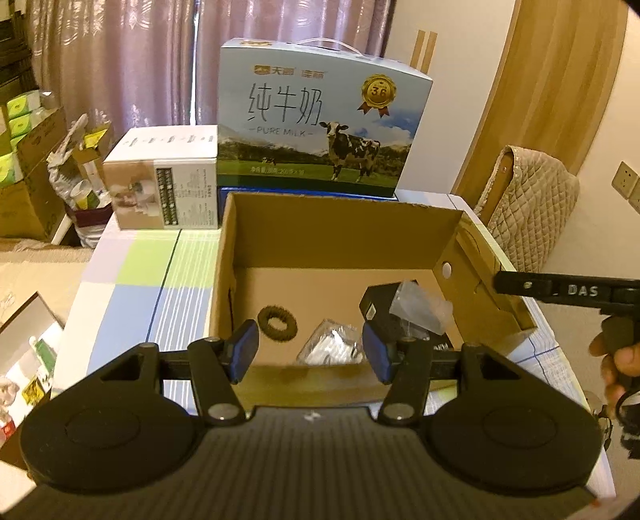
In camera coordinates, the surface at (215, 385) has a depth of 7.0 cm.
How much farther the surface at (335, 55) is than the surface at (398, 392) from the camera: 23.4 cm.
From the viewpoint of this photo, the surface at (178, 193) is 41.4 cm away.
Along the camera's viewing axis, the surface at (351, 39) is 104.5 cm out.
As the crow flies, the surface at (215, 385) to the surface at (351, 39) is 138.3 cm.
